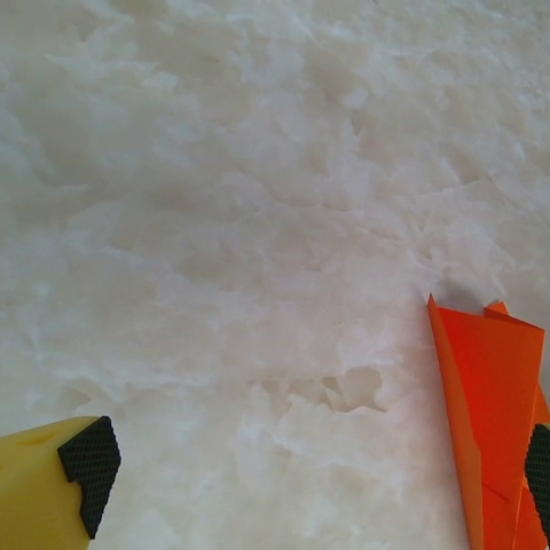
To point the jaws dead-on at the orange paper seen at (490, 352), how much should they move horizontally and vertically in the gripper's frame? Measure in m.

0.096 m right, 0.078 m down

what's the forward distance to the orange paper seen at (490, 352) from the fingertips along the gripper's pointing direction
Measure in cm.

14.4 cm

